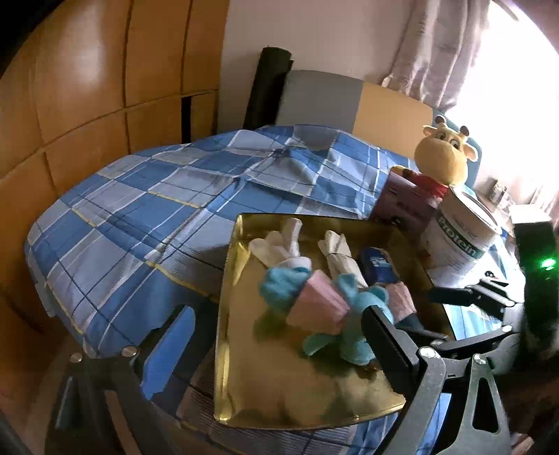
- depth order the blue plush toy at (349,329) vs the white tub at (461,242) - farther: The white tub
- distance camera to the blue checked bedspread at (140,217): 355 millimetres
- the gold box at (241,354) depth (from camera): 211 millimetres
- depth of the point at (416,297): 269 millimetres
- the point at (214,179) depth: 474 millimetres
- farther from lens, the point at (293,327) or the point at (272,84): The point at (272,84)
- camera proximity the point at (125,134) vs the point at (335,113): The point at (125,134)
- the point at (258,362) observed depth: 207 millimetres
